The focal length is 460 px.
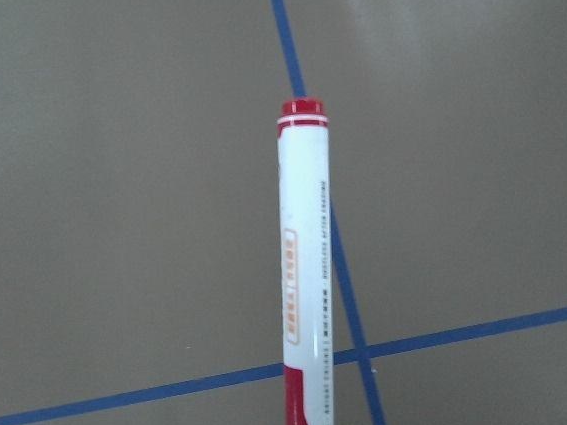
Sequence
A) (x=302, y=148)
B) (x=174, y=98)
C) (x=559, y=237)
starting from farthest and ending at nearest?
(x=174, y=98) > (x=559, y=237) > (x=302, y=148)

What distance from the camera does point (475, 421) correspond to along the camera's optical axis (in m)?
0.366

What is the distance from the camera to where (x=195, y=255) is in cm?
39.3

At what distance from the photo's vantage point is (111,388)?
399mm

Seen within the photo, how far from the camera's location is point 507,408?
36.3cm

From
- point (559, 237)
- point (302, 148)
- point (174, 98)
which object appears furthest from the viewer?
point (174, 98)

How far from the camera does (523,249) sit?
1.198ft

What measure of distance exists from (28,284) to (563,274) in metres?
0.446

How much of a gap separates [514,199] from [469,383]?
0.149 m

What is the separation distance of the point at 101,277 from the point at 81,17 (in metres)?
0.232

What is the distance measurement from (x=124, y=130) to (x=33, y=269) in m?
0.149

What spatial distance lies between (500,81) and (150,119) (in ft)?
0.949

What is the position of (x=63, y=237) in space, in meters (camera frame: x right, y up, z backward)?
(-0.194, -0.022, -0.406)

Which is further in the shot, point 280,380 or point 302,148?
point 280,380

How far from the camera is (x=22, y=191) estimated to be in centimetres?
41.2

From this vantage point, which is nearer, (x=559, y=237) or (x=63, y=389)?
(x=559, y=237)

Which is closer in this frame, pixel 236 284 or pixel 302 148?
pixel 302 148

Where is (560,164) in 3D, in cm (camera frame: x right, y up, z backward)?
(21.5, 3.7, -36.4)

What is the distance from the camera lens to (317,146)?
0.429 feet

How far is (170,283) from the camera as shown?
0.395 metres

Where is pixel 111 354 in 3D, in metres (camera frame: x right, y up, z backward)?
(-0.149, -0.123, -0.399)

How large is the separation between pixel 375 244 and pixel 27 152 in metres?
0.317

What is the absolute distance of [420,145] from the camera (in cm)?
37.6
